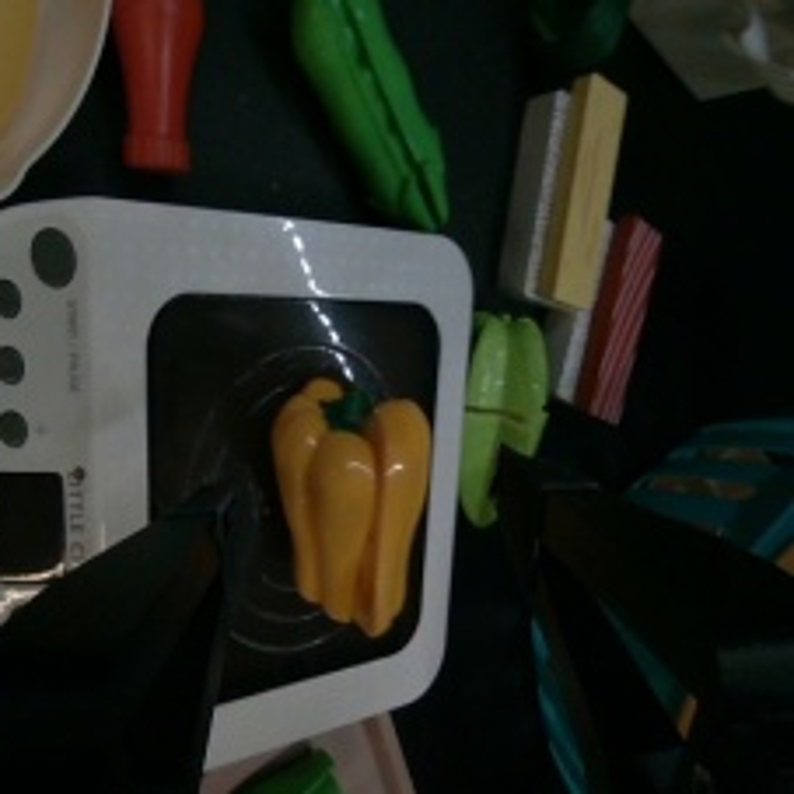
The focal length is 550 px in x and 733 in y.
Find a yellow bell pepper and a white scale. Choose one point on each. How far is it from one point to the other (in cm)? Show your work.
Yellow bell pepper: pixel (355, 477), depth ~ 16.9 cm
White scale: pixel (110, 358), depth ~ 16.4 cm
Offset across the image ~ 7.8 cm
Depth offset = 16.9 - 16.4 = 0.5 cm
Distance = sqrt(offset across the image**2 + depth offset**2) = sqrt(7.8**2 + 0.5**2) = 7.8 cm
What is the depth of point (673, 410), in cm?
33.9
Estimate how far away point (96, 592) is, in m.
0.086
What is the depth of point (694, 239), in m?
0.329
